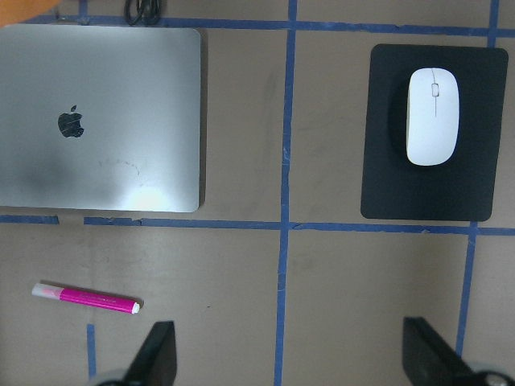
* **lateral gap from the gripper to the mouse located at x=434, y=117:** right by 18.2 centimeters
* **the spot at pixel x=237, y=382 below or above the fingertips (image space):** below
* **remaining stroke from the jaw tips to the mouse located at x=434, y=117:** 27.5 centimeters
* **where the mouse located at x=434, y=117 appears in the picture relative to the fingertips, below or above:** above
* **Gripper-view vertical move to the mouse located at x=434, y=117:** up
